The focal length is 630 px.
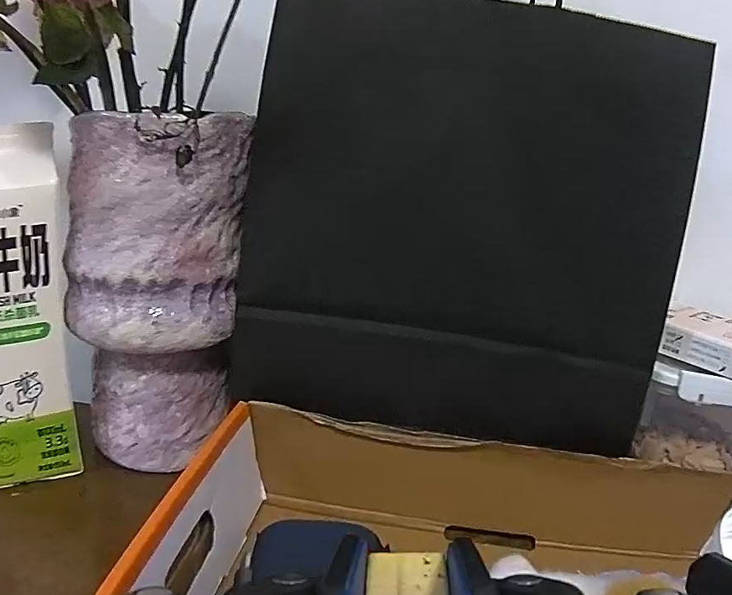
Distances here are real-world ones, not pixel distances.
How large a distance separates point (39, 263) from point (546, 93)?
305mm

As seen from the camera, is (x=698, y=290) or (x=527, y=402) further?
(x=698, y=290)

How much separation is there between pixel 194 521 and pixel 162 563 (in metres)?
0.040

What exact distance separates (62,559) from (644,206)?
0.381 metres

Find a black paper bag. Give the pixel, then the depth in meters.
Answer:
(471, 208), 0.340 meters

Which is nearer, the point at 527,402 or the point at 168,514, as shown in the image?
the point at 168,514

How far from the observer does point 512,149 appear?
329 millimetres

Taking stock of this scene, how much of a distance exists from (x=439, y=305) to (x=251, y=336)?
0.111m

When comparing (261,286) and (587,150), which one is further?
(261,286)

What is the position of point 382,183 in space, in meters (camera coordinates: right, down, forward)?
(0.009, -0.063, 0.344)

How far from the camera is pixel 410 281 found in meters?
0.353

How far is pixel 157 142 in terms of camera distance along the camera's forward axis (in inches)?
13.24

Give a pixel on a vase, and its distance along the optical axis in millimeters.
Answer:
[157, 292], 359 millimeters

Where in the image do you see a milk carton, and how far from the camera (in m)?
(12, 309), 0.338 m

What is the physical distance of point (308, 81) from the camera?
33.6cm

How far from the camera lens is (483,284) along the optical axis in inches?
13.70

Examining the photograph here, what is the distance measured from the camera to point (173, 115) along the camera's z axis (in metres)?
0.334

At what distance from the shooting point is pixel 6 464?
1.164 ft

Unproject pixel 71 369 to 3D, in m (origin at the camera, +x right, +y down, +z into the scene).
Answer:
(-0.222, 0.047, 0.433)

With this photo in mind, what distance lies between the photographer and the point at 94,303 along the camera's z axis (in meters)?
0.360
